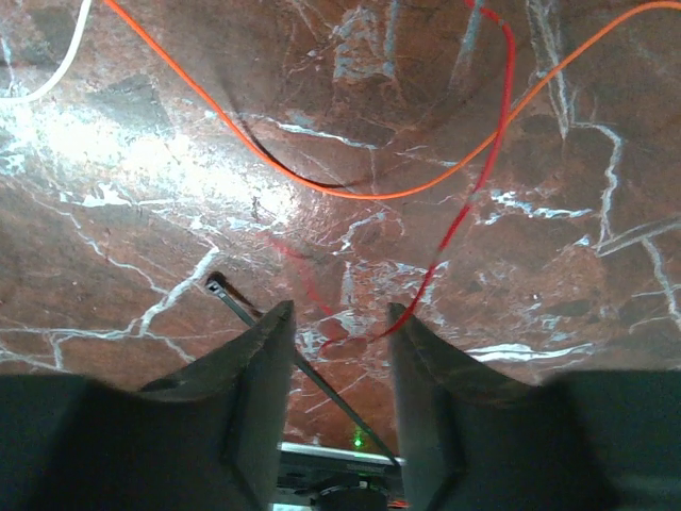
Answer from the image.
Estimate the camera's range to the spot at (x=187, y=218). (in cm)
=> Close to 19.4 cm.
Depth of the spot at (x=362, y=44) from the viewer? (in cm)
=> The spot at (x=362, y=44) sits about 15.4 cm away.
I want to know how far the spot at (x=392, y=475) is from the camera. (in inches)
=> That's 14.1 in.
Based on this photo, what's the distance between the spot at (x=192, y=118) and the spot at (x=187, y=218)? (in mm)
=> Estimated: 48 mm.
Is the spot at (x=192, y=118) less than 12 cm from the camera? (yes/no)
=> no
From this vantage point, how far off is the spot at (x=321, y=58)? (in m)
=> Depth: 0.156 m.
